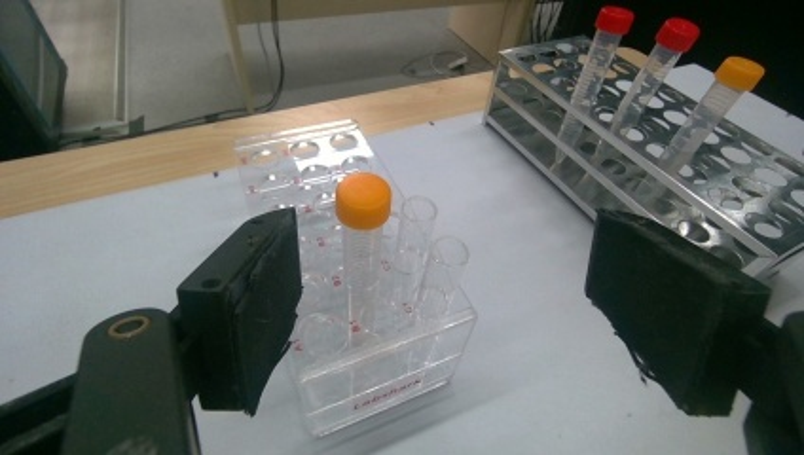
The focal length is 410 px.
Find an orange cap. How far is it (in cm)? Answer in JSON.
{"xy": [365, 188], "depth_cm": 15.2}
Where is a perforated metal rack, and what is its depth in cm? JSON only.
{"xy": [729, 201], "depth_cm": 24.0}
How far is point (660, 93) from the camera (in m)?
0.326
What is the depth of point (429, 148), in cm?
37.1
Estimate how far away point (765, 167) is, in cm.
26.3
